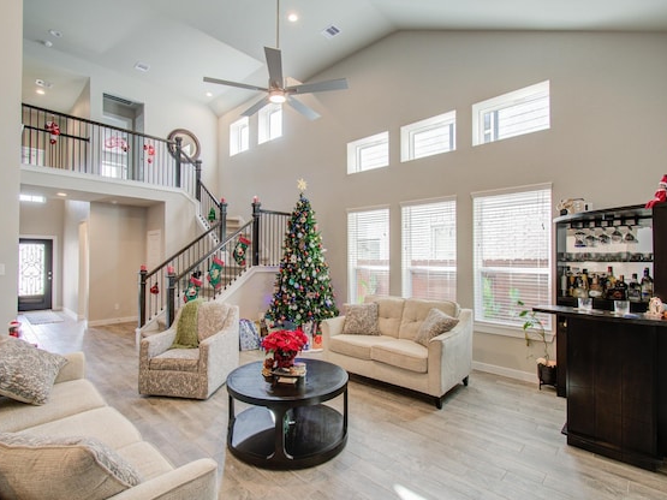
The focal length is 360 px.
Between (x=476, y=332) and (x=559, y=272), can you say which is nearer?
(x=559, y=272)

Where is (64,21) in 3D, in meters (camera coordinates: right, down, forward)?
(-4.92, -4.19, 6.29)

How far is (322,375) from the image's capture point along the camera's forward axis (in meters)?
3.04

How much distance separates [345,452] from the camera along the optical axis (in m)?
2.72

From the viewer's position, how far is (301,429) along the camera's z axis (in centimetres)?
296

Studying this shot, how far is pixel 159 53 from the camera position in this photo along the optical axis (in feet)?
23.9

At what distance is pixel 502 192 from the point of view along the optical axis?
460 centimetres

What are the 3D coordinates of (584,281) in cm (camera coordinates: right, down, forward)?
(253, 32, 378)

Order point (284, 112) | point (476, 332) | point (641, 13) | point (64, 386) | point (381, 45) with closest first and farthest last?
1. point (64, 386)
2. point (641, 13)
3. point (476, 332)
4. point (381, 45)
5. point (284, 112)

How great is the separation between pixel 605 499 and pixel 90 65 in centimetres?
1041

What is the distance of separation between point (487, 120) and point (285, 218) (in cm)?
413

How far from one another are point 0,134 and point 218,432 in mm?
3667

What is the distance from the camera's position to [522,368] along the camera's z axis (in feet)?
14.6

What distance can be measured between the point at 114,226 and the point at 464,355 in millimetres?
7674

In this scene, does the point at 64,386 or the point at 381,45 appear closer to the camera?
the point at 64,386

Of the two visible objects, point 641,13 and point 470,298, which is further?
point 470,298

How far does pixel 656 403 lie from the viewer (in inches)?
106

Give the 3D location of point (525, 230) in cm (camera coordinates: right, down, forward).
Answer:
(232, -24, 448)

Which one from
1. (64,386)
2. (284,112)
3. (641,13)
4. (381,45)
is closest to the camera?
(64,386)

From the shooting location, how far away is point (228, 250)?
745 cm

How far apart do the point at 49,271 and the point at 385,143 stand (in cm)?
1030

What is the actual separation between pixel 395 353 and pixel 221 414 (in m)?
1.81

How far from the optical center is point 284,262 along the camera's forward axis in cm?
597
